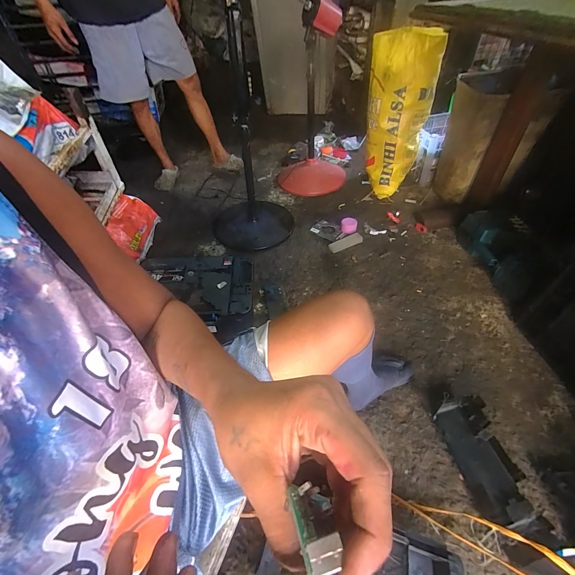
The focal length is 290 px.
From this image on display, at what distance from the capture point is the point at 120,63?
1344mm

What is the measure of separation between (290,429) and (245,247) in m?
1.187

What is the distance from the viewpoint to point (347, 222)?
4.343 feet

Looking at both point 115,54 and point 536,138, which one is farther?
point 115,54

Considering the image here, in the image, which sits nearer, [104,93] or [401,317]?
[401,317]

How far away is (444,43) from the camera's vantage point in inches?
44.15

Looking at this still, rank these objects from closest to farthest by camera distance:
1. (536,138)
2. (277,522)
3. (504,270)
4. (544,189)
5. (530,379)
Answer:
1. (277,522)
2. (530,379)
3. (504,270)
4. (536,138)
5. (544,189)

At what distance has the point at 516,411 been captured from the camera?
78.3 centimetres

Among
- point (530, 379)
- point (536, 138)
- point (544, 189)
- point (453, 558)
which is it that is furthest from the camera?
point (544, 189)

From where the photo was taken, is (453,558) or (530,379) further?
(530,379)

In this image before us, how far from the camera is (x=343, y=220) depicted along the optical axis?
52.56 inches

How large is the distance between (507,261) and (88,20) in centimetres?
191.3

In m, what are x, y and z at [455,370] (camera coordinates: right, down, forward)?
(0.515, 0.254, 0.878)

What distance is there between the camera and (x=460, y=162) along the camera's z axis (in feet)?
4.149

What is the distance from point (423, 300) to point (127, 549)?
1074 millimetres

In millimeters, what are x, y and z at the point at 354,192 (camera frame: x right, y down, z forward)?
(358, -509, 1533)

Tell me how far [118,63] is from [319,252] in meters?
1.299

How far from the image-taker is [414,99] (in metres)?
1.196

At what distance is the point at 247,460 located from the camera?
161 mm

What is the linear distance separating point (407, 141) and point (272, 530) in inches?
61.89

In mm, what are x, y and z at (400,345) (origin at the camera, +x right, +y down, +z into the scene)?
(376, 191, 948)

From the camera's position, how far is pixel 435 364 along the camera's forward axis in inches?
35.27

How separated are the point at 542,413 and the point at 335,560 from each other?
95.9 cm
